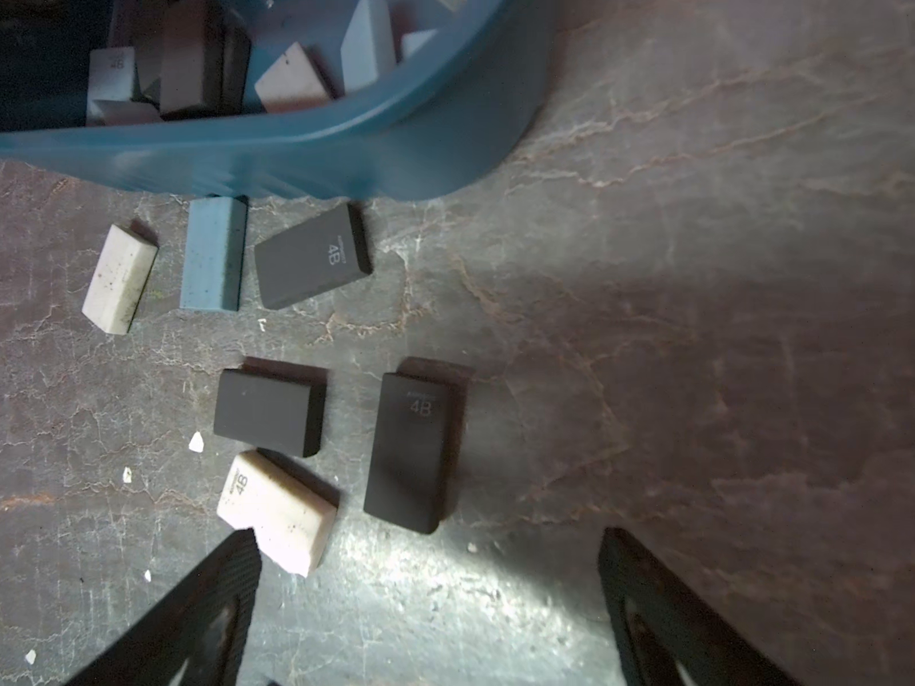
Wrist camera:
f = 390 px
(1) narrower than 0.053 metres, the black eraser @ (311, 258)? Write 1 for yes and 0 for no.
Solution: 1
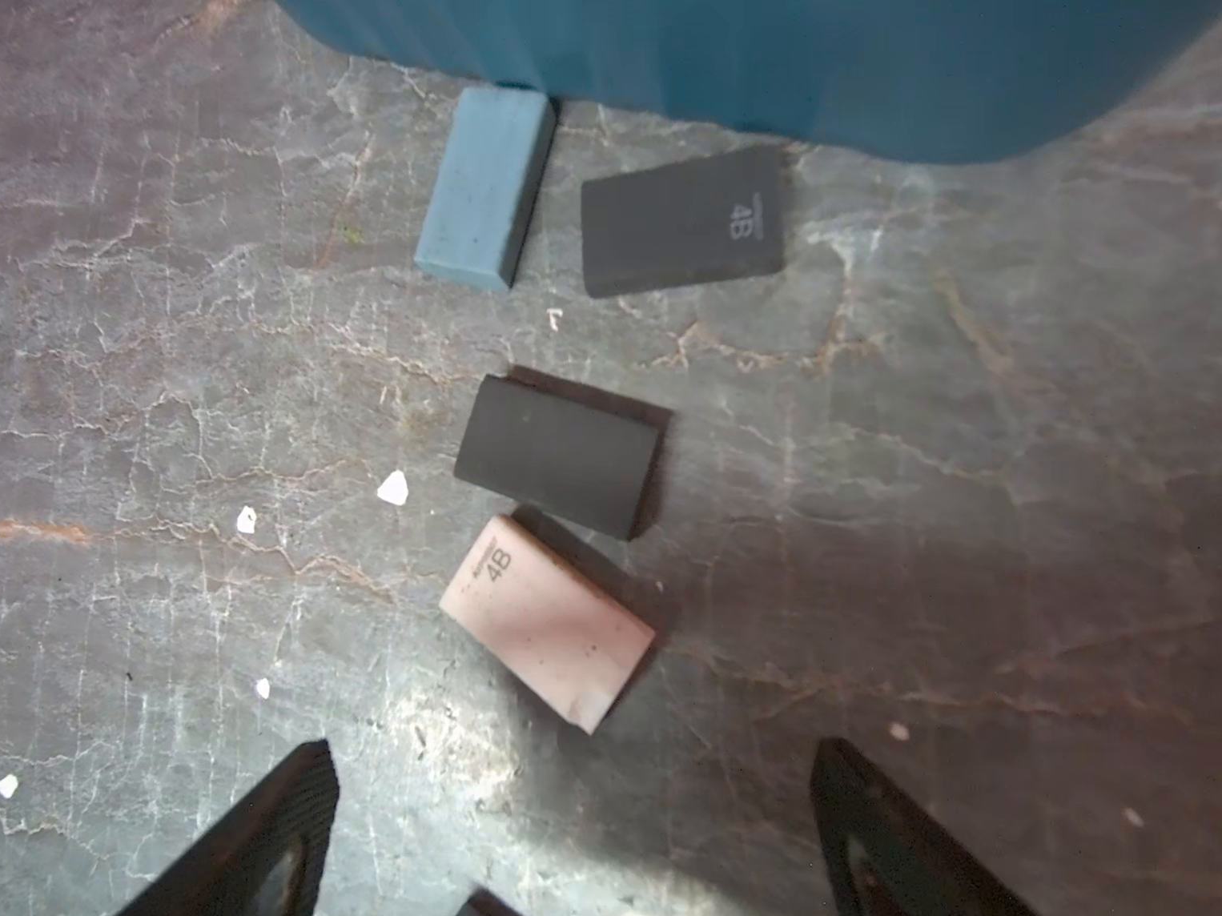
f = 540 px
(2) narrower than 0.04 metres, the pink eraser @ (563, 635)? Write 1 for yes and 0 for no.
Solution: 1
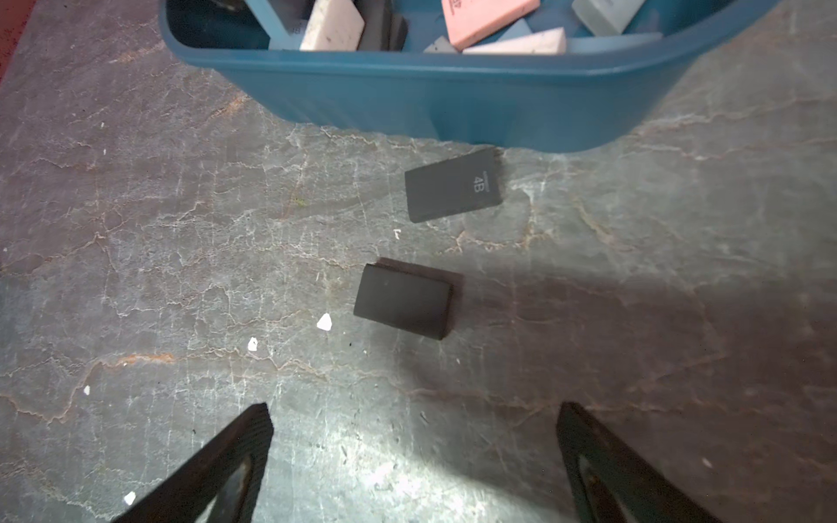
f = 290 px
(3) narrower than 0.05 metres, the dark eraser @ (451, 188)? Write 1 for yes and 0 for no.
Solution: 1
